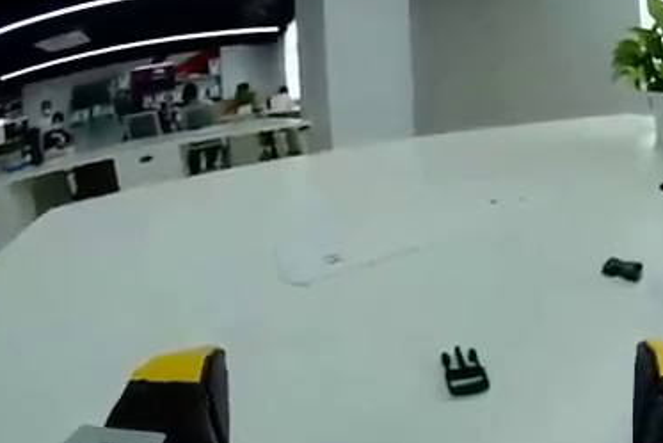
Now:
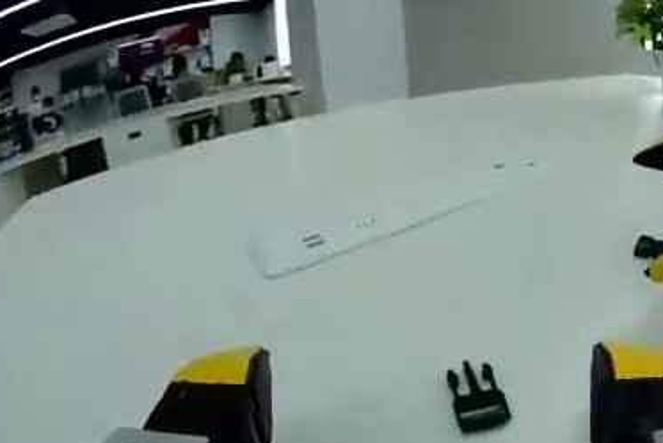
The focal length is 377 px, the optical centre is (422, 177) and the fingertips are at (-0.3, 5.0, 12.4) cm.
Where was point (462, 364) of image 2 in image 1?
[454, 347]
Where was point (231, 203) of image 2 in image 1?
[252, 224]
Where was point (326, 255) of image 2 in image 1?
[342, 268]
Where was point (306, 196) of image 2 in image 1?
[321, 221]
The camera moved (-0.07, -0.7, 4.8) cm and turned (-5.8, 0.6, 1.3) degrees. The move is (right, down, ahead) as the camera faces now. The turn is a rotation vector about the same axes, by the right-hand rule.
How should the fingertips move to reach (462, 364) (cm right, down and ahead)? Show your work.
Match in image 1: (454, 347)
Lens distortion: noticeable, but triangulation still works here
Without the rotation = (454, 347) rotated by (5.8, -0.6, -1.3) degrees = (452, 302)
Disparity in y = 302 − 364 = -62 px
Pixels from centre = 302 − 177 = 125 px
Depth = (focal length × move down − pixels from centre × move ahead) ÷ disparity = (377 × (-0.7) − 125 × 4.8) ÷ (-62) = (-263.9 − 600) ÷ (-62) = -863.9 ÷ (-62) = 13.9 cm
Right of the camera ≈ 1.6 cm
Down from the camera ≈ 7.5 cm
Offset = (right, down, depth) − fingertips = (1.6, 7.5, 13.9) − (-0.3, 5.0, 12.4) = (1.9, 2.5, 1.5) cm
Would closing now pinch that exact spot? no
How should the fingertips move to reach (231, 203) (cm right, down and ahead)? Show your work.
Match in image 1: (252, 224)
Lens distortion: too large to triangulate
Estimated depth ≈ 32.5 cm
Right of the camera ≈ -18.1 cm
Down from the camera ≈ 2.5 cm
Offset = (right, down, depth) − fingertips = (-18.1, 2.5, 32.5) − (-0.3, 5.0, 12.4) = (-17.8, -2.5, 20.1) cm
Would closing now pinch that exact spot? no
